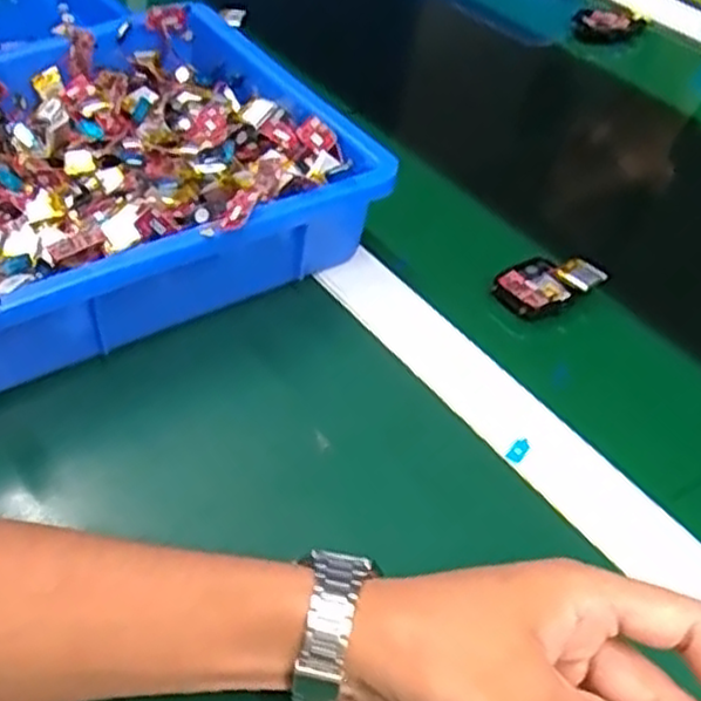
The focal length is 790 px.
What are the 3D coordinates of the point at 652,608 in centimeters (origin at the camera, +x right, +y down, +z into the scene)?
(9.6, 8.6, 26.8)

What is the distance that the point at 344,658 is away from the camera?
25.7 cm

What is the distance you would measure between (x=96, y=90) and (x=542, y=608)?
43.0 centimetres

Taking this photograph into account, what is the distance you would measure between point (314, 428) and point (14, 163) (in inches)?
9.75

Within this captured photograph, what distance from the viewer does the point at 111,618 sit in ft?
0.844

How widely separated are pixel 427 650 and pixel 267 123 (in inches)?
13.23

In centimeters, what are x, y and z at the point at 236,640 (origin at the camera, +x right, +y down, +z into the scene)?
(-3.9, 10.2, 26.2)

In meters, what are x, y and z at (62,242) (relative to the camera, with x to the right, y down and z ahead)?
(-0.150, -0.056, 0.405)

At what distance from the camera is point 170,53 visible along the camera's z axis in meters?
0.569

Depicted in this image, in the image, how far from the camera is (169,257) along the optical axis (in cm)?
39.1

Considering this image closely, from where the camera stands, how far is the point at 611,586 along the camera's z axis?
27.0 centimetres

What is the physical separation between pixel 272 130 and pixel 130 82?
0.343 ft

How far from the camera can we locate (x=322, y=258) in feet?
1.553

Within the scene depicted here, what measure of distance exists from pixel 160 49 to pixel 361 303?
243 millimetres

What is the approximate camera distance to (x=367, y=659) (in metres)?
0.255

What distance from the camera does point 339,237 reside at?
46.8 cm

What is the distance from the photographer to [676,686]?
0.271m
